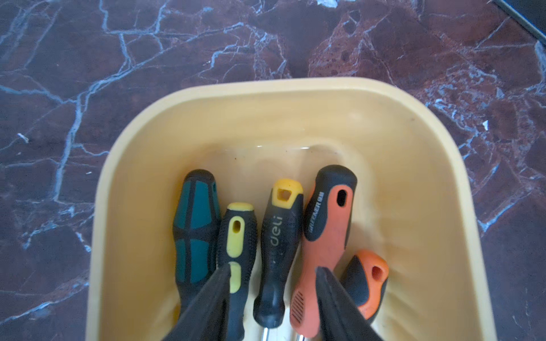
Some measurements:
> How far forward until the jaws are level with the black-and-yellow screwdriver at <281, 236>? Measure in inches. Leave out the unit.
1.0
